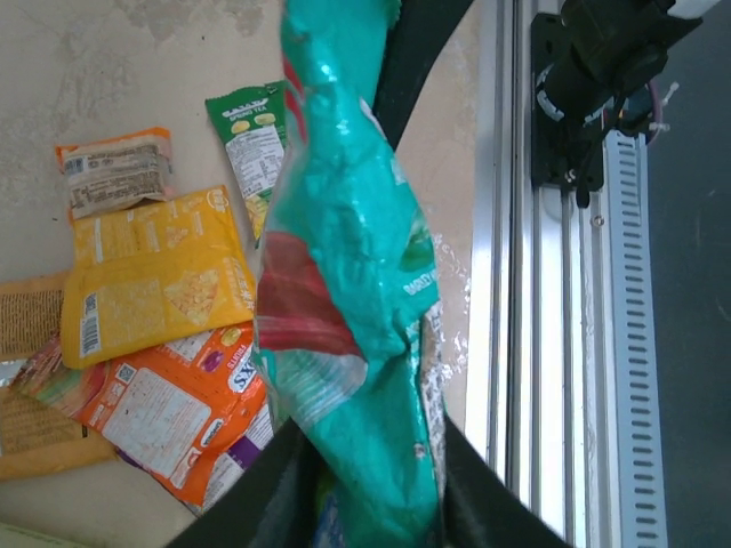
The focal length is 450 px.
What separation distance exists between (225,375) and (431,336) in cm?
30.1

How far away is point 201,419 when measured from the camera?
0.322 meters

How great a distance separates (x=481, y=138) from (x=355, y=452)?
0.427 metres

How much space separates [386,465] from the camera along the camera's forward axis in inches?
2.38

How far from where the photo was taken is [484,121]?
0.446 meters

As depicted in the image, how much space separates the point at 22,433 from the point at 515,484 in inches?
15.15

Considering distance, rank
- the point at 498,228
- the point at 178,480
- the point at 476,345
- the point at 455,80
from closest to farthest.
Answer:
the point at 178,480, the point at 476,345, the point at 498,228, the point at 455,80

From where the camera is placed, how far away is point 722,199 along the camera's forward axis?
0.452 meters

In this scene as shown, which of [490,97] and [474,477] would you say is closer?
[474,477]

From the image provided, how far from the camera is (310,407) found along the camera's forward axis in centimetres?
6.6

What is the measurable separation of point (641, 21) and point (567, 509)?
1.247ft

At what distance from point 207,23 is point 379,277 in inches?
19.02

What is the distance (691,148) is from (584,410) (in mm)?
301

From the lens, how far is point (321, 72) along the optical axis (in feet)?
0.179

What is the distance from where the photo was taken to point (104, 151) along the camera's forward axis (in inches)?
15.12

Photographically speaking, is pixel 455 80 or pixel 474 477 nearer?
pixel 474 477

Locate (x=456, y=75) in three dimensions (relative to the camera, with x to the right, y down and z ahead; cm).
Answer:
(9.7, -20.0, 45.3)

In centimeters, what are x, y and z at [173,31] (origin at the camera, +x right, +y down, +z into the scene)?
(-18.6, -23.7, 43.5)

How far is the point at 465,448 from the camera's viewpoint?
69 millimetres

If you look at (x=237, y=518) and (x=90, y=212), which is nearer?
(x=237, y=518)

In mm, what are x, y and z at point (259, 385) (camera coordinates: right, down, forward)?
(-77, 87, 339)

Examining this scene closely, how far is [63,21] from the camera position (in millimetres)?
427

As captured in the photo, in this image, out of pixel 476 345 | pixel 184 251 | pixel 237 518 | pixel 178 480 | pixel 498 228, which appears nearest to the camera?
pixel 237 518
